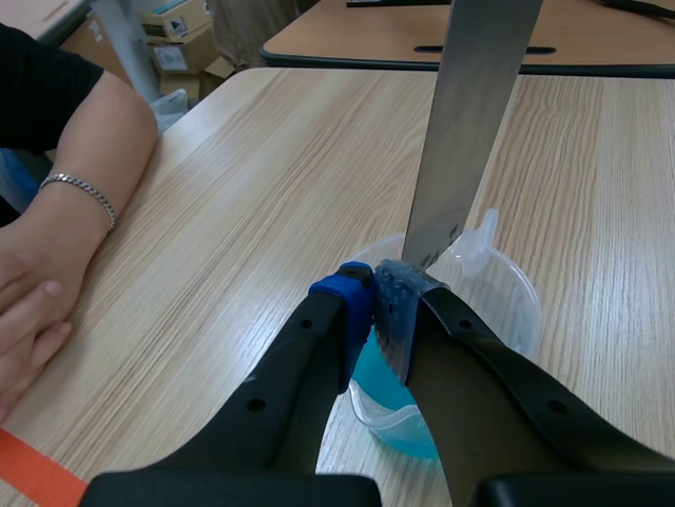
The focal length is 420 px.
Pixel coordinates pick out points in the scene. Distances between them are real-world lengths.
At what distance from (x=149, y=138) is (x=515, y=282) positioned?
17.25 inches

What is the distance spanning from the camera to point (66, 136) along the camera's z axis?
1.337 ft

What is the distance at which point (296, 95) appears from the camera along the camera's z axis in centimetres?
52.1

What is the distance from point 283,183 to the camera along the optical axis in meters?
0.400

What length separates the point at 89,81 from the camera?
17.99 inches

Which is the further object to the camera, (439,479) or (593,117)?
(593,117)

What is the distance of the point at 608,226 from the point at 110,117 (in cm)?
47.5

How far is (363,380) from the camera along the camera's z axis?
21.3 centimetres

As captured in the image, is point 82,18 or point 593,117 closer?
point 593,117

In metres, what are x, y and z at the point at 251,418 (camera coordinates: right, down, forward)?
(-0.014, 0.024, 0.065)

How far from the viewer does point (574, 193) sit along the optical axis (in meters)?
0.329

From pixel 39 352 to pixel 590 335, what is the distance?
14.06 inches

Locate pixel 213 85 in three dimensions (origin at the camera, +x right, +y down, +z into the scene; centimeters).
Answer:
(-55.9, -78.1, 182.1)

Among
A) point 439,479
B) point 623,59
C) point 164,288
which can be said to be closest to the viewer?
point 439,479

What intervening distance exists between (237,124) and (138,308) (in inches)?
10.66

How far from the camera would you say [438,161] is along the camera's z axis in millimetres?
102

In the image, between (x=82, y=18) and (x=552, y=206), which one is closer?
(x=552, y=206)

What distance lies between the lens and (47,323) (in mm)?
290

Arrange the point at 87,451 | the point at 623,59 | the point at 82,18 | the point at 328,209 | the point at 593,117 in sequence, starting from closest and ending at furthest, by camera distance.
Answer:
1. the point at 87,451
2. the point at 328,209
3. the point at 593,117
4. the point at 623,59
5. the point at 82,18

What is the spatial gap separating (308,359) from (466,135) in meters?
0.070

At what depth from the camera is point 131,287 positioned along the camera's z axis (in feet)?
1.101

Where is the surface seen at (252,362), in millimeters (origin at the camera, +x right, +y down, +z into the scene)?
(-57, 66, 271)

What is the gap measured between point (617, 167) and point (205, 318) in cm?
35.4
